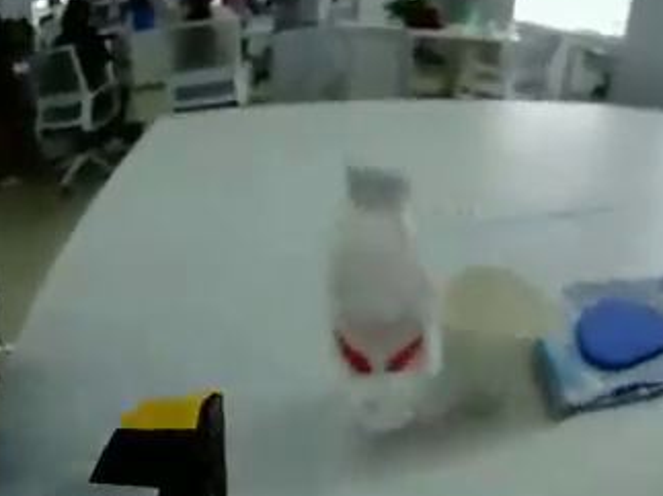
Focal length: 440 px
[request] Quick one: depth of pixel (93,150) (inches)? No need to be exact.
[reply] 102in
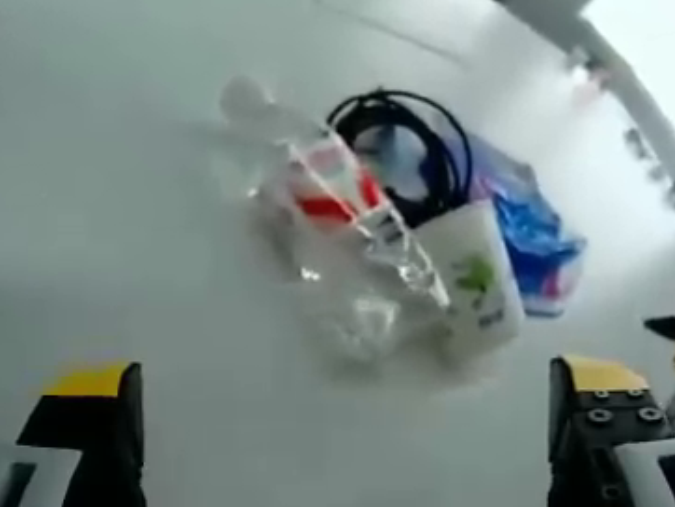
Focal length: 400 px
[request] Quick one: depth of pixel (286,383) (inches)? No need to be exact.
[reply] 8in
